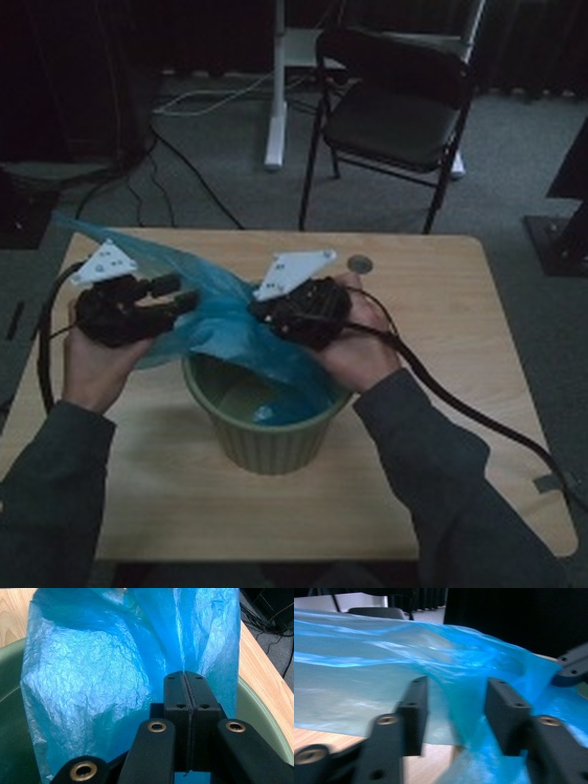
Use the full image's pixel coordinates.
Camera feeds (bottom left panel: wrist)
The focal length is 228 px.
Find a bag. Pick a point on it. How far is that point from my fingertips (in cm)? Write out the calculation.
Where the fingertips would meet: at (177, 694), depth ≈ 11.2 cm
Bag: at (95, 661), depth ≈ 12.4 cm
Forward = object depth - fingertip depth = 12.4 - 11.2 = 1.2 cm
Right of the fingertips ≈ -4.4 cm
Down from the fingertips ≈ -1.8 cm
Straight-line distance = sqrt(forward^2 + right^2 + down^2) = sqrt(1.2^2 + (-4.4)^2 + (-1.8)^2) = 4.9 cm
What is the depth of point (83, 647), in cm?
12.4
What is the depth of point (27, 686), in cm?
11.0
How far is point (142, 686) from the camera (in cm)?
12.9
